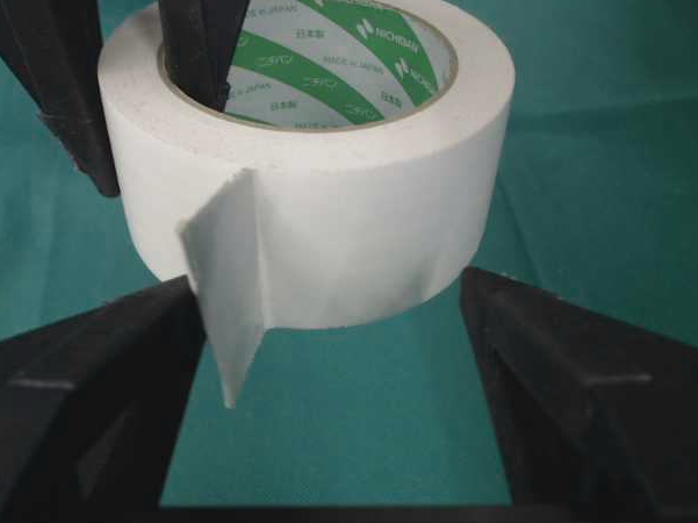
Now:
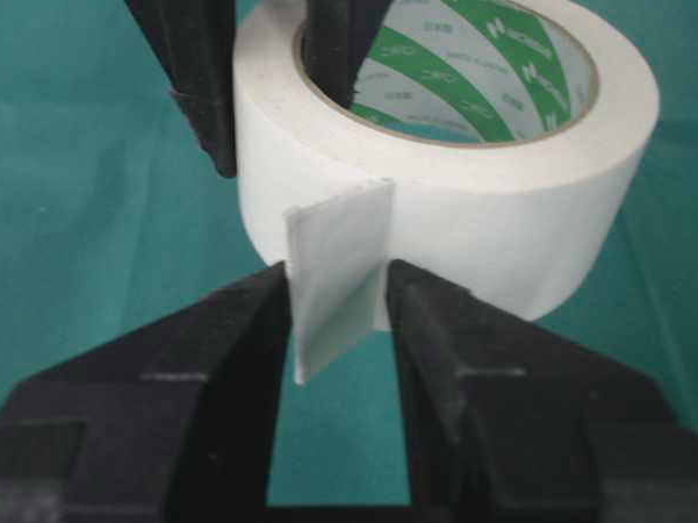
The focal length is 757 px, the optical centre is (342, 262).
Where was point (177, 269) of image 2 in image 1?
[88, 300]
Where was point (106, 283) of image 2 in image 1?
[17, 322]
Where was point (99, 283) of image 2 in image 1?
[10, 323]
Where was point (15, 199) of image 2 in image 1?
out of view
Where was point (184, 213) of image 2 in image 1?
[92, 245]
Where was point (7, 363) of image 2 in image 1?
out of view
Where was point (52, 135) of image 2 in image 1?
out of view
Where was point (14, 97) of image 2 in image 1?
out of view
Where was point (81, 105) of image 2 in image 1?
out of view
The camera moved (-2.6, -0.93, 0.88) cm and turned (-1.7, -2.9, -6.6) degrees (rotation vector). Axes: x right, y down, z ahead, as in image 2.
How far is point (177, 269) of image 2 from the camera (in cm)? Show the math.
Match in image 1: (88, 300)
Lens distortion: small
Without the rotation = (88, 300) rotated by (1.7, 2.9, 6.6) degrees = (129, 250)
Shift in x = 129 - 177 = -48 px
Pixels from centre = 129 - 342 = -213 px
Depth = (focal length * move right - pixels from centre * move ahead) / shift = (757 * (-2.6) - (-213) * 0.88) / (-48) = (-1968.2 - (-187.44)) / (-48) = -1780.76 / (-48) = 37.1 cm
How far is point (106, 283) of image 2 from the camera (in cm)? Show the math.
Match in image 1: (17, 322)
Lens distortion: small
Without the rotation = (17, 322) rotated by (1.7, 2.9, 6.6) degrees = (58, 264)
Shift in x = 58 - 106 = -48 px
Pixels from centre = 58 - 342 = -284 px
Depth = (focal length * move right - pixels from centre * move ahead) / shift = (757 * (-2.6) - (-284) * 0.88) / (-48) = (-1968.2 - (-249.92)) / (-48) = -1718.28 / (-48) = 35.8 cm
